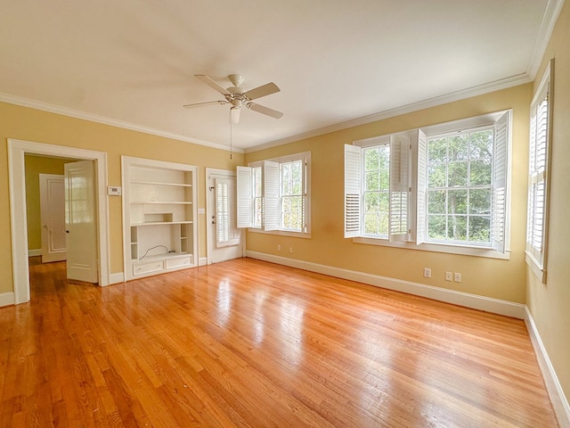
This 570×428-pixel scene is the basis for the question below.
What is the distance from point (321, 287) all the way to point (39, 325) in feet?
11.4

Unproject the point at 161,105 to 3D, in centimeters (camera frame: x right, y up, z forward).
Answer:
(-173, 152, 344)

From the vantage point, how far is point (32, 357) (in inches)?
82.9

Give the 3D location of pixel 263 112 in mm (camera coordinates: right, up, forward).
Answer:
(-267, 1238, 3000)

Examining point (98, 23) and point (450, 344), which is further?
point (450, 344)

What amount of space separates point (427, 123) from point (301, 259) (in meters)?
3.17

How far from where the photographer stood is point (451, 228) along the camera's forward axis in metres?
3.27

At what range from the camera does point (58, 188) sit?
597 cm

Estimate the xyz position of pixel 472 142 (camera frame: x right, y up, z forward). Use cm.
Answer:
(239, 91, 312)

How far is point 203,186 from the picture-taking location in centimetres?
525

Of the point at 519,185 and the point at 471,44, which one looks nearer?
the point at 471,44

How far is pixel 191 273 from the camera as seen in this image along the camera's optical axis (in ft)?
15.5

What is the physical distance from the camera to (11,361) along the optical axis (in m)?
2.04

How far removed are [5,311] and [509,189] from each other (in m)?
6.15

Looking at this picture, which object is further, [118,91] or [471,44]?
[118,91]

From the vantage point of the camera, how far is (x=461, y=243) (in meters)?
3.16

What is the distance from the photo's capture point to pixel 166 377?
185cm

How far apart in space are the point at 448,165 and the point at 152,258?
17.1ft

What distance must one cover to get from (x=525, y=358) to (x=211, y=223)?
16.7ft

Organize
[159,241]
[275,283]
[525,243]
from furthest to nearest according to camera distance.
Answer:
[159,241] > [275,283] > [525,243]

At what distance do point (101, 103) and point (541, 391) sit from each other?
17.6 feet

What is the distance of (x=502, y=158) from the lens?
2752 mm

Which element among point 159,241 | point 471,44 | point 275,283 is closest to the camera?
point 471,44
